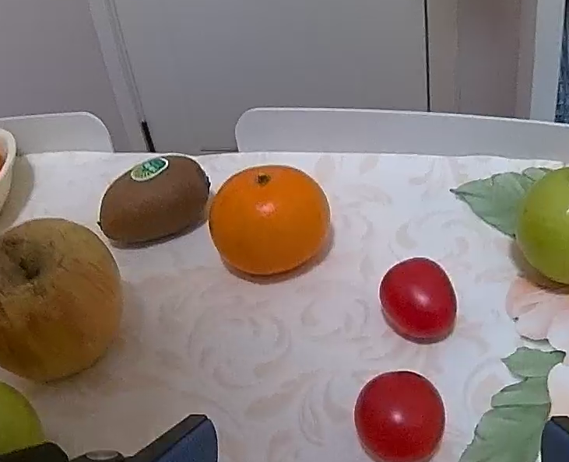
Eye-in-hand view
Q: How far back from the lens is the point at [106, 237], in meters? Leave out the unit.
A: 0.330
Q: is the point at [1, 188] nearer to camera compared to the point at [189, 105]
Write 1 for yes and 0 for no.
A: 1
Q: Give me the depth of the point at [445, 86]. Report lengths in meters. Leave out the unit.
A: 1.166
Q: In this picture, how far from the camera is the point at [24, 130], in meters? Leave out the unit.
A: 0.422
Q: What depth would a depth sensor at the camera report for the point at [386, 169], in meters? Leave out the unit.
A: 0.326
